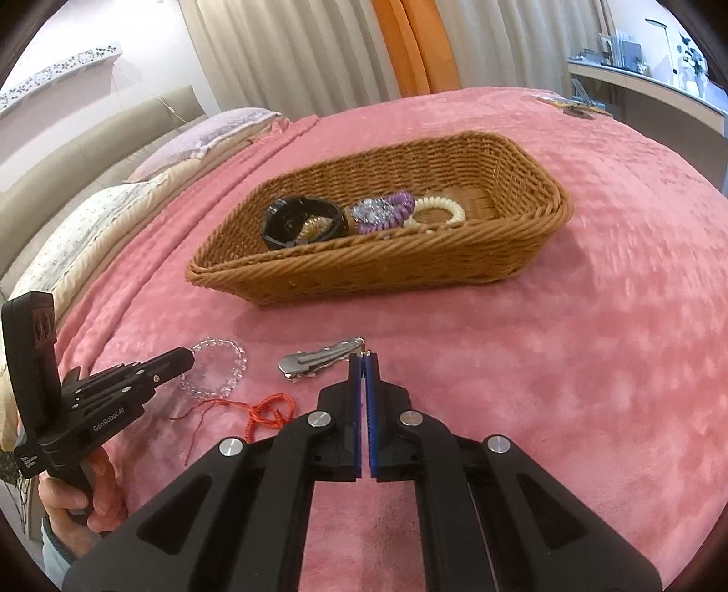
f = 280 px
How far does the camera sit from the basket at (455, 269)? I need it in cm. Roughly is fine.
17 centimeters, roughly.

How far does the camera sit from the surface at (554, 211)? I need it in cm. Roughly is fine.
12 centimeters, roughly.

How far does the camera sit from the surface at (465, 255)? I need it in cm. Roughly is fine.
15 centimeters, roughly.

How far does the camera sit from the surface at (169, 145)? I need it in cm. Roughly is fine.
78 centimeters, roughly.

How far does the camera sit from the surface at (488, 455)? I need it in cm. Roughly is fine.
6 centimeters, roughly.

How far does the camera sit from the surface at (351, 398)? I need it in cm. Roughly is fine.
9 centimeters, roughly.

